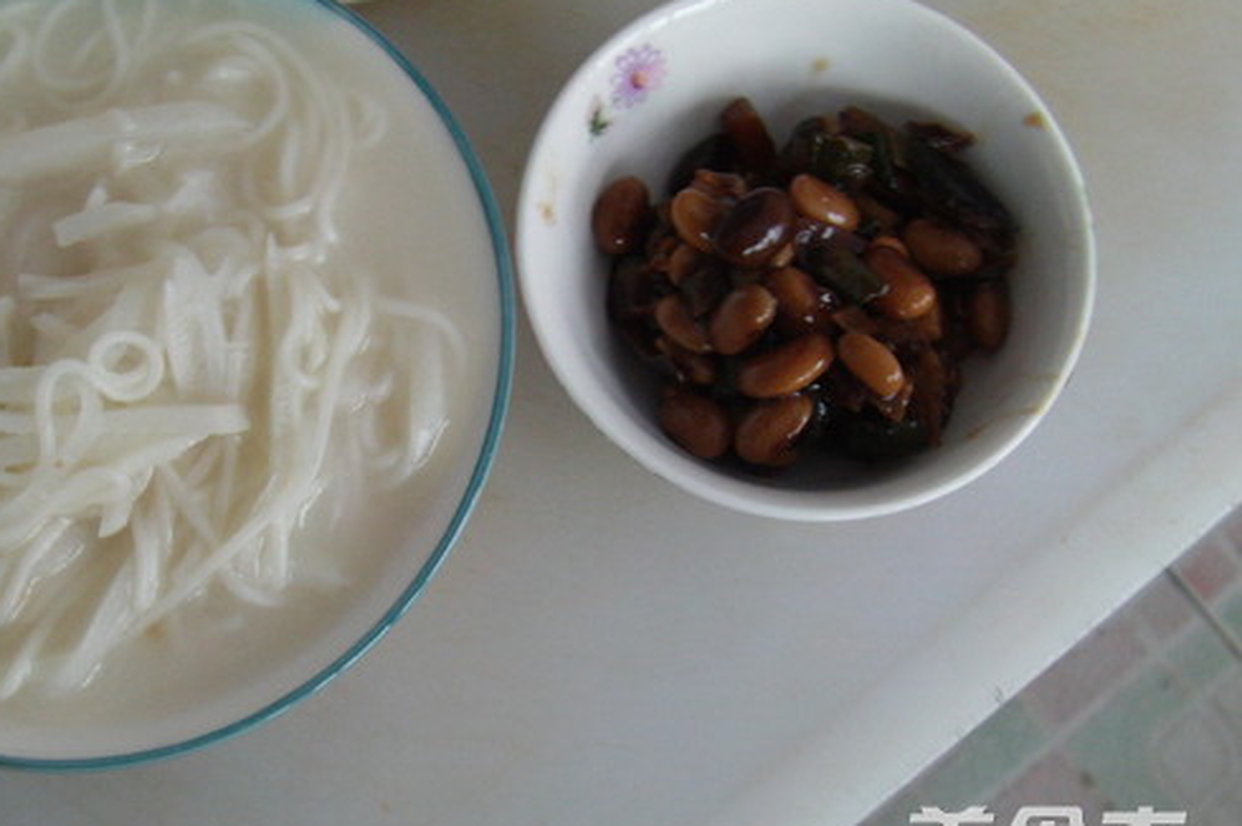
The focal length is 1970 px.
The small white bowl seen at <794, 84> is how far from the camera (inches)? 16.0 in or so.
